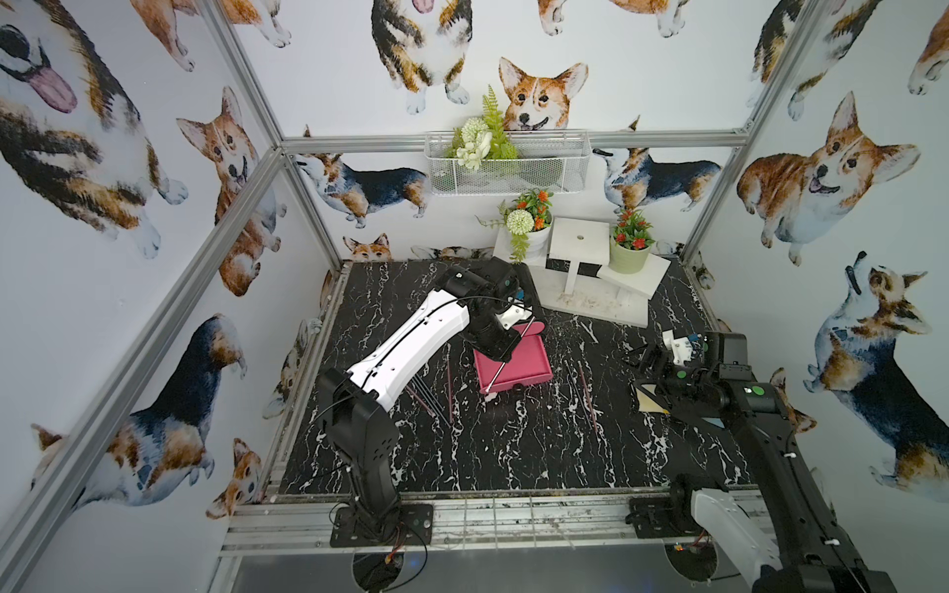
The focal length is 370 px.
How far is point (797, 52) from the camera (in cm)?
79.3
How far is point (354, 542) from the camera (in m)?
0.73
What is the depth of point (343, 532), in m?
0.74
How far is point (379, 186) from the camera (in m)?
1.06
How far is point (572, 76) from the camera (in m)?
0.85
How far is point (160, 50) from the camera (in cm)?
62.6
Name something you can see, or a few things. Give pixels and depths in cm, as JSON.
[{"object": "green pot red flowers", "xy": [631, 240], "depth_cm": 90.8}, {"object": "red pencil right group", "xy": [589, 403], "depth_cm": 91.7}, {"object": "red pencil near drawer", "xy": [449, 373], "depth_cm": 97.5}, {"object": "dark blue pencil", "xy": [437, 407], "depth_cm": 91.4}, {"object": "white wooden stand", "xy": [588, 285], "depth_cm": 114.1}, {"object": "green fern with white flowers", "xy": [479, 139], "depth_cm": 80.3}]
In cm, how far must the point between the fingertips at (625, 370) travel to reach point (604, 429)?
19.5
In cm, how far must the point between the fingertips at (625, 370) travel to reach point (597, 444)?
21.2
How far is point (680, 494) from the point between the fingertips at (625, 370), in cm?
23.8
